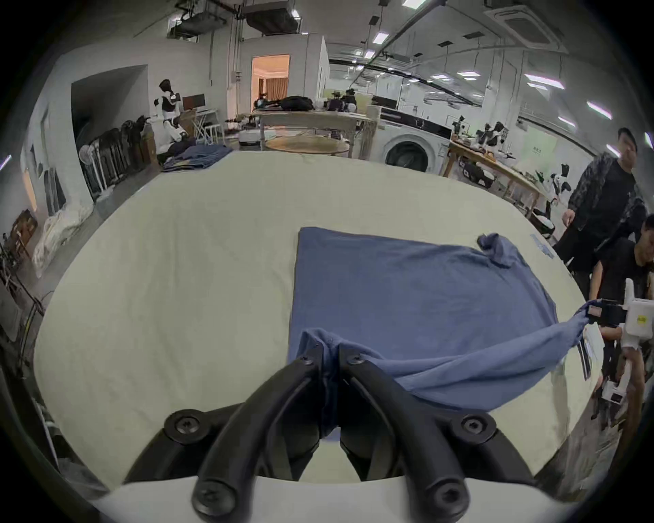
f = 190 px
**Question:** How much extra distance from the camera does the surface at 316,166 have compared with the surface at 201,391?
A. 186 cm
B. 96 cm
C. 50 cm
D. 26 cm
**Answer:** C.

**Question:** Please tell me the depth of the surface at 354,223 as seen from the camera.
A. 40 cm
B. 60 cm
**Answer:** A.

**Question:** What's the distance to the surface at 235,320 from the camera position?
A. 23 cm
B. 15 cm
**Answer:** A.

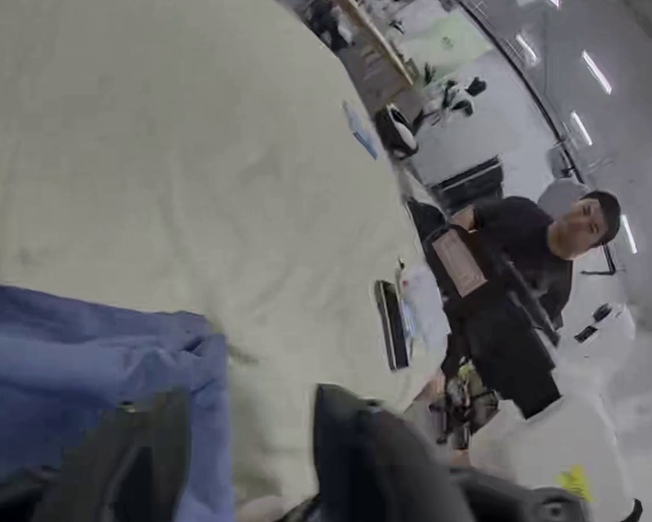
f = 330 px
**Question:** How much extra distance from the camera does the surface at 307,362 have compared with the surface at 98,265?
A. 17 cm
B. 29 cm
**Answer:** A.

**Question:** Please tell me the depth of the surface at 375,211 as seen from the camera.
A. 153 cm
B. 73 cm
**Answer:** B.

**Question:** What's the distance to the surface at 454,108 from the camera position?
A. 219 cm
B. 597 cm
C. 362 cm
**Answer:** C.

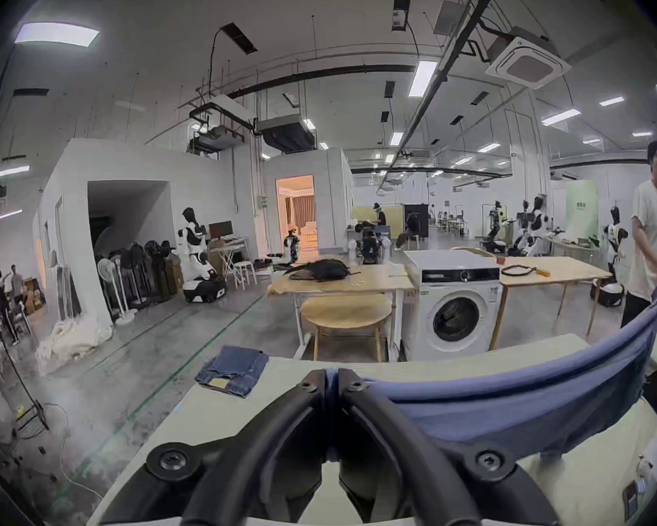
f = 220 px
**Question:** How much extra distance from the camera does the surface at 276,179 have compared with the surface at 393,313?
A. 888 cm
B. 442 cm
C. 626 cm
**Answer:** B.

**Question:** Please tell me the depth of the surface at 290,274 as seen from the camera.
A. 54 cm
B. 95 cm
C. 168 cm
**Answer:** C.

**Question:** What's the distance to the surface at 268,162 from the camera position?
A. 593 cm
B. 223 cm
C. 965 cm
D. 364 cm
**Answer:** A.

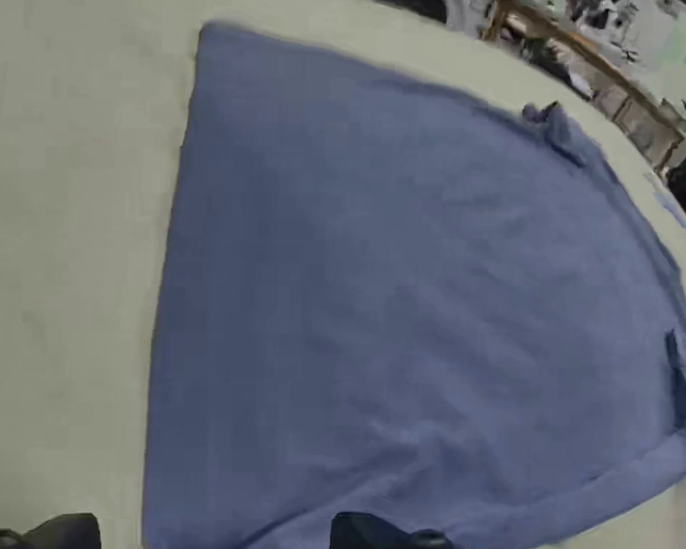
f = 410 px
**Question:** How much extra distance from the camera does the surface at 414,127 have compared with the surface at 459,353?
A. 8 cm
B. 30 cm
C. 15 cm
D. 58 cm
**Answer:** C.

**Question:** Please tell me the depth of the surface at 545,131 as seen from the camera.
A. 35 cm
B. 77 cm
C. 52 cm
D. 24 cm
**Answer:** C.

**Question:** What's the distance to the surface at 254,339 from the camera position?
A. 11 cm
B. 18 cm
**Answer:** B.

